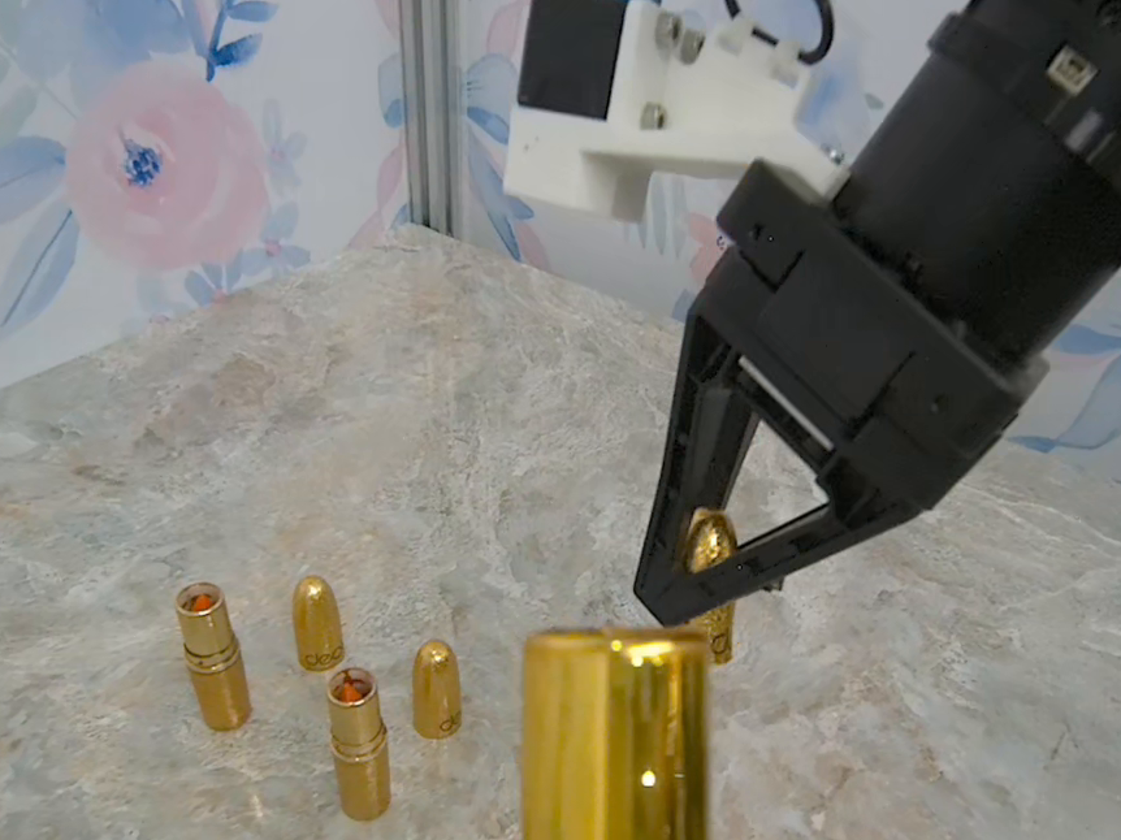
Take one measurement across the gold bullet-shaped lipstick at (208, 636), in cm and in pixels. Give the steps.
Physical span ≈ 5.9 cm
Edges: (196, 582), (230, 729)
Span in pixels = √((230 − 196)² + (729 − 582)²) = 151 px
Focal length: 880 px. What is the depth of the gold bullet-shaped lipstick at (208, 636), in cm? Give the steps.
Depth = focal length × physical span ÷ span in pixels = 880 × 5.9 ÷ 151 = 34.4 cm
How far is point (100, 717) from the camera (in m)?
0.348
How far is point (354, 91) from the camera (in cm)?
66.8
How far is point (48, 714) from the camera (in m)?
0.347
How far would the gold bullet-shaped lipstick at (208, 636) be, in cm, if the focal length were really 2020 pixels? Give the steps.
Depth = focal length × physical span ÷ span in pixels = 2020 × 5.9 ÷ 151 = 78.9 cm
